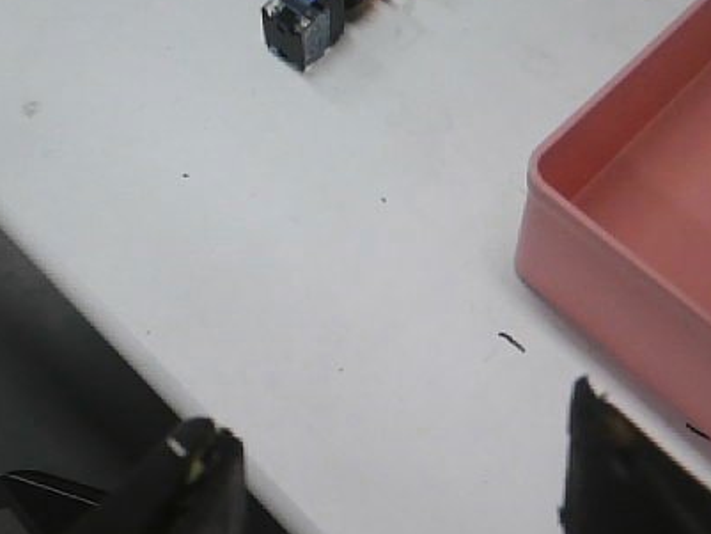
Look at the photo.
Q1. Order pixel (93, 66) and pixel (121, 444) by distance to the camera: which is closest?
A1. Pixel (93, 66)

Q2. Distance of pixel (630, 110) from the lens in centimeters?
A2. 42.8 centimeters

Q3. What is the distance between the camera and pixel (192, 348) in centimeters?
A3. 43.0 centimeters

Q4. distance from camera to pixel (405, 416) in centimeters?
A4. 42.0 centimeters

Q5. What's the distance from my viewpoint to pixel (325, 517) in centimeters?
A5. 40.1 centimeters

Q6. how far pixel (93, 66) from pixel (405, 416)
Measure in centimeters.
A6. 26.1 centimeters

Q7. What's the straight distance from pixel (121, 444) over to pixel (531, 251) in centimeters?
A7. 84.7 centimeters

